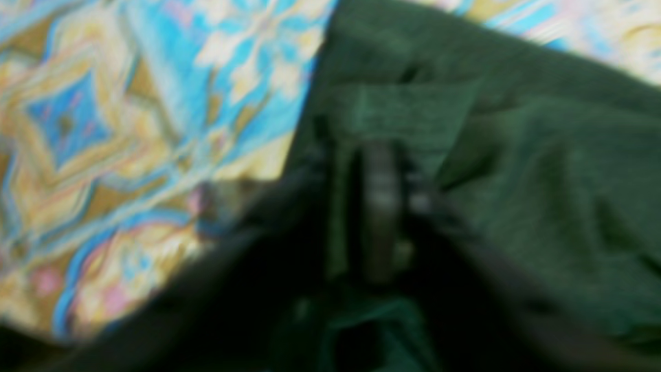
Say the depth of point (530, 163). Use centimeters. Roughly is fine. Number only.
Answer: 15
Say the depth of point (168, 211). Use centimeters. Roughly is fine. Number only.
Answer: 17
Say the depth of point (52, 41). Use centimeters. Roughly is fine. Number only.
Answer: 17
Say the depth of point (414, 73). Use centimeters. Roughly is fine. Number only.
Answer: 15
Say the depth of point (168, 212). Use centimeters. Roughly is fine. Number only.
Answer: 17
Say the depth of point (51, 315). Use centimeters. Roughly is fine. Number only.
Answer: 17
